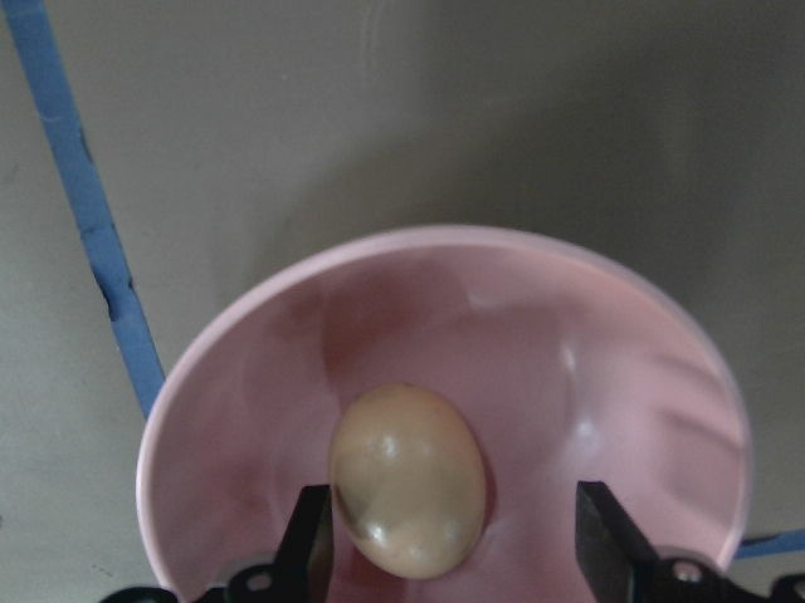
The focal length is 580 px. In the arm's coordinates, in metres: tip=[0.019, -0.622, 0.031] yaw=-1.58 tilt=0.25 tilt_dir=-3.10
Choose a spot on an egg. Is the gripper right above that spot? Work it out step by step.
Egg: at (408, 479)
Going straight down, the gripper lands at: (450, 512)
Gap right in the picture ≈ -0.011 m
Gap up in the picture ≈ 0.017 m
Picture right, in the arm's axes = (cos(yaw), sin(yaw)) = (cos(-1.58), sin(-1.58)) = (-0.009, -1.000)
Picture up, in the arm's axes = (-sin(yaw), cos(yaw)) = (1.000, -0.009)
Move = gap right * picture right + gap up * picture up = -0.011 * (-0.009, -1.000) + 0.017 * (1.000, -0.009) = (0.017, 0.011) m
Goal = tip + move = (0.019, -0.622) + (0.017, 0.011) = (0.036, -0.611) m
Distance to move = sqrt(0.017^2 + 0.011^2) = 0.02025 m
Lined up (within 0.02 m)? 0.02025 >= 0.02, so no
